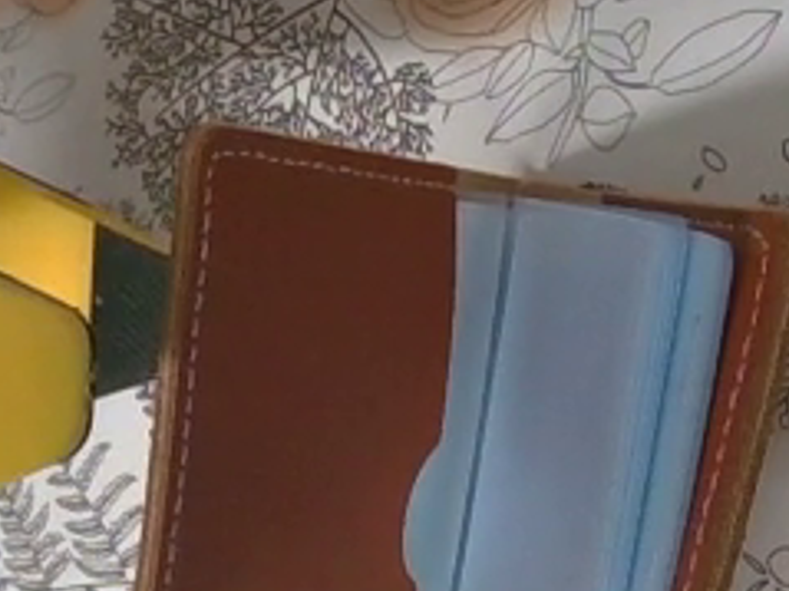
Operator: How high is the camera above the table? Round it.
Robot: 18 centimetres.
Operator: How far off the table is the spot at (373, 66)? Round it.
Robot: 0 centimetres.
